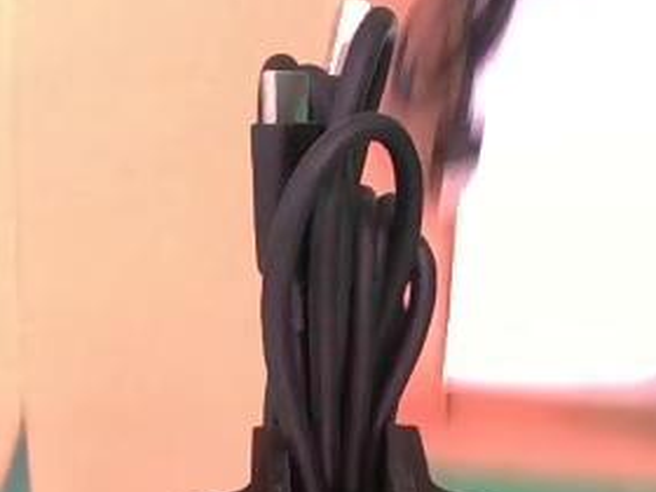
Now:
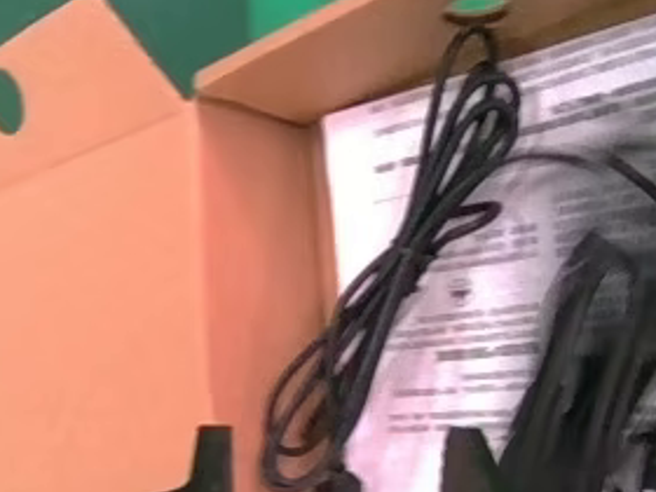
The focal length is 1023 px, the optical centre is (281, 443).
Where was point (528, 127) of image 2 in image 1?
out of view
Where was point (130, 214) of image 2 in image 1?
out of view
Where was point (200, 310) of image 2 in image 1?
out of view
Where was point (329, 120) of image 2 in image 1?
out of view
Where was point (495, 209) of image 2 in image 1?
out of view
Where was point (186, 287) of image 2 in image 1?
out of view
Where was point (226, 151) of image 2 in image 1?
out of view
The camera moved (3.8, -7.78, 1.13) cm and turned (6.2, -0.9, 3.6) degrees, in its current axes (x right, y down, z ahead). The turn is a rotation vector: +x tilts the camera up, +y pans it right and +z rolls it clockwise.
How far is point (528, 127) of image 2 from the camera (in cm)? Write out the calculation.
Match in image 1: out of view, so can't triangulate
Depth ≈ 26.6 cm
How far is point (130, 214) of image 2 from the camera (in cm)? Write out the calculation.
Match in image 1: out of view, so can't triangulate
Depth ≈ 33.0 cm
